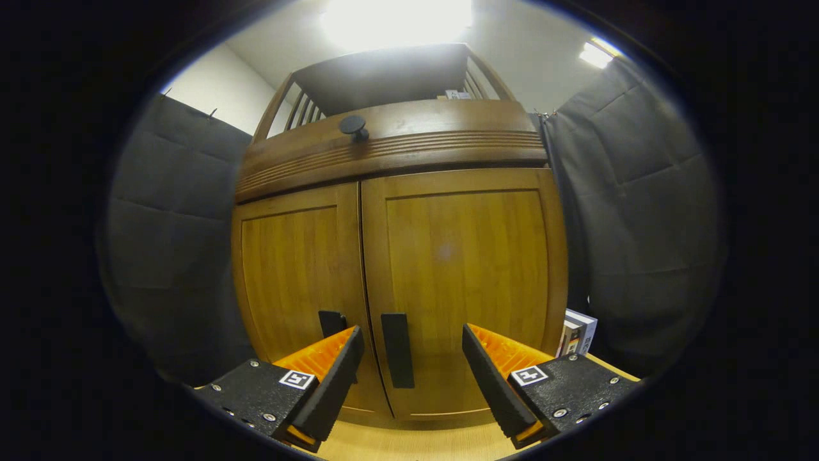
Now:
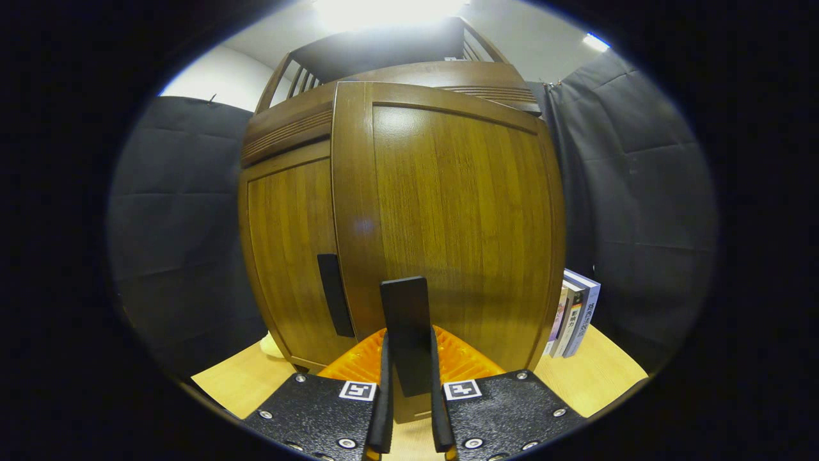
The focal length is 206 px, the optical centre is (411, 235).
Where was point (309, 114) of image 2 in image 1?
[310, 153]
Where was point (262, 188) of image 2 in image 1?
[257, 230]
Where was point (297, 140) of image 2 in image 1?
[296, 182]
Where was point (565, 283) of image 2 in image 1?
[566, 322]
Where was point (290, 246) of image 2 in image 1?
[287, 295]
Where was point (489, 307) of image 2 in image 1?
hidden
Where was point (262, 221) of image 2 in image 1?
[257, 265]
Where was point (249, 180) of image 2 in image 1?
[243, 218]
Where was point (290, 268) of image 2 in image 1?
[287, 317]
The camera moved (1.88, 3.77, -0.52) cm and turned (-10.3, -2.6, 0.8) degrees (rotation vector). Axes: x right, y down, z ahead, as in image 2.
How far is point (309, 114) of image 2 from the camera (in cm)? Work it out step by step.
In image 1: (310, 153)
Lens distortion: too large to triangulate
Depth by eye ~ 26.8 cm
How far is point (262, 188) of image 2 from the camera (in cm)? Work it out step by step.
In image 1: (257, 230)
Lens distortion: too large to triangulate
Depth by eye ~ 29.2 cm
